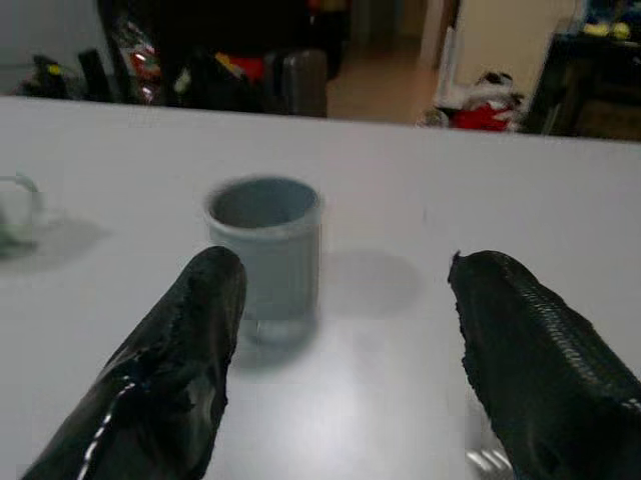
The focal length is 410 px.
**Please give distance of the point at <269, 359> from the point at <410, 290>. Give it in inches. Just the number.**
4.7

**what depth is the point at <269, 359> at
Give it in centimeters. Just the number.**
25.2

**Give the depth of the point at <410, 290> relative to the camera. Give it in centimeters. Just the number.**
30.6

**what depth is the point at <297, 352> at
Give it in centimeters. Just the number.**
25.7

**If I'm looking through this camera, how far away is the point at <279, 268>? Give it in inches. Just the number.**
10.2

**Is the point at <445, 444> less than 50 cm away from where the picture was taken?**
yes

